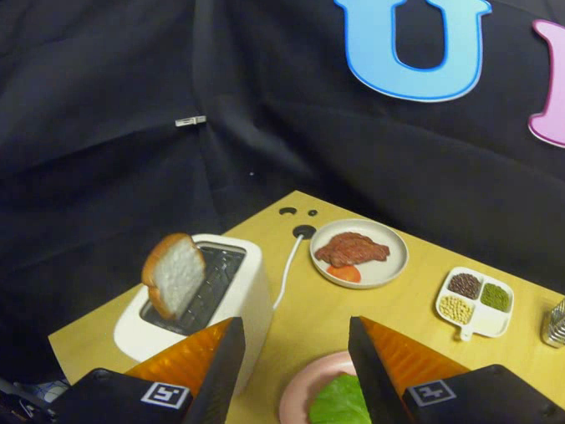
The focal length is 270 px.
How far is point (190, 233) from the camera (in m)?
0.911
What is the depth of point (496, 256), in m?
0.518
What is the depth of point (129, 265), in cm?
77.4
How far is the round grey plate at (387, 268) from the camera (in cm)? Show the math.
Physical size: about 20.2 cm
Edge pixels: (309, 253), (407, 253)
Size in the image = 407 - 309 = 98 px
Depth = focal length * physical size / size in the image = 270 * 20.2 / 98 = 55.7 cm
